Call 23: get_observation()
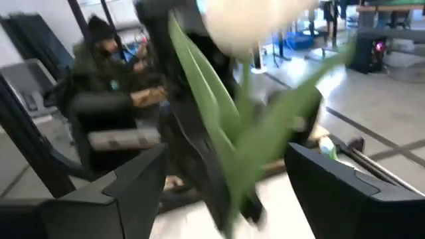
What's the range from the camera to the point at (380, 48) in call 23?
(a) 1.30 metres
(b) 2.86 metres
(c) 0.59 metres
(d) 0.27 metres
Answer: b
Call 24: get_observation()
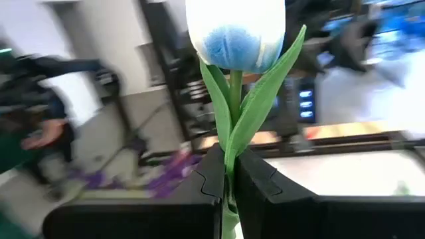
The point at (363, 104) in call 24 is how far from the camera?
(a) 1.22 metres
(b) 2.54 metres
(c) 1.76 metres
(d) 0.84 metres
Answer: b
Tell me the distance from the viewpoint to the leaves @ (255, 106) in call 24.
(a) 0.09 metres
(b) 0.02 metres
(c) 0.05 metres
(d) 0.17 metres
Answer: a
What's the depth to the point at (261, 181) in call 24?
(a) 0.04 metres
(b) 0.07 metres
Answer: b
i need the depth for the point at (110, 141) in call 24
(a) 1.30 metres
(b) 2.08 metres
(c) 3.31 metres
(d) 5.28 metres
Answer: c
